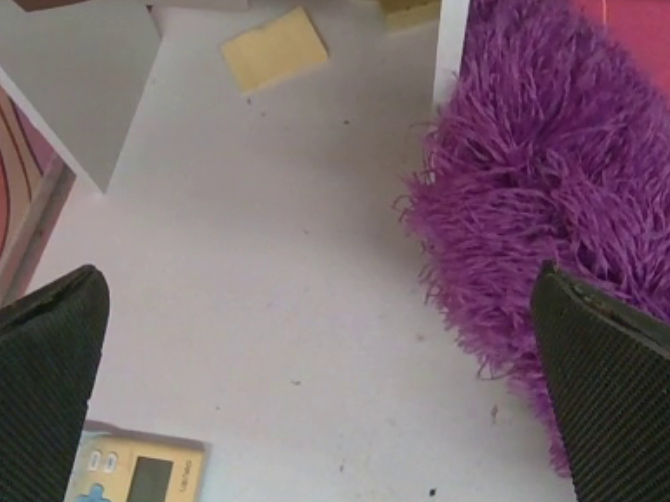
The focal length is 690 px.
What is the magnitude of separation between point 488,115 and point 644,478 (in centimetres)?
22.3

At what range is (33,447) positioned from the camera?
0.370ft

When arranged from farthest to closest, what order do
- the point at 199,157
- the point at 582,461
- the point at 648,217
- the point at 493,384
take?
the point at 199,157, the point at 493,384, the point at 648,217, the point at 582,461

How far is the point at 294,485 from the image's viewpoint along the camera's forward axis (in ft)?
1.35

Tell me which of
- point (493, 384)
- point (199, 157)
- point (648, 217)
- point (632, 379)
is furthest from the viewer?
point (199, 157)

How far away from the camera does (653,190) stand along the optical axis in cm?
29.6

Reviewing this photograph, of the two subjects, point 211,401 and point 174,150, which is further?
point 174,150

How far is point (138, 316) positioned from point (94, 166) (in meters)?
0.11

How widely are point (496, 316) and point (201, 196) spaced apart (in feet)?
0.85

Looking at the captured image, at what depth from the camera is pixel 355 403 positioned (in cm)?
42.9

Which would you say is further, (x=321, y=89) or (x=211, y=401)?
(x=321, y=89)

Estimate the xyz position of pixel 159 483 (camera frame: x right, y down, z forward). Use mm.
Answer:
(-103, 135, 406)

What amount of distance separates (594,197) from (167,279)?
290 mm

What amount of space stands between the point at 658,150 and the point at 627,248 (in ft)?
0.15

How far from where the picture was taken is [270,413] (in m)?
0.43

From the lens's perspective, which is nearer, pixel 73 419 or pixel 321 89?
pixel 73 419

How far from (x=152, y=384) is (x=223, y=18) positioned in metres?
0.30

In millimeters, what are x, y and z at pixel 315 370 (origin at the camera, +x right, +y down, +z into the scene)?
(-12, 75, 439)

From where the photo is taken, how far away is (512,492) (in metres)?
0.40

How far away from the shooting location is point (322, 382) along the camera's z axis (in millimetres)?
436

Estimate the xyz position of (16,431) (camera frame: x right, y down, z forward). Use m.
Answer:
(-0.049, 0.028, 0.106)

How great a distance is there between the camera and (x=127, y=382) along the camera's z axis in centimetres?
44.5

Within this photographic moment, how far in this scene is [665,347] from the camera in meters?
0.10
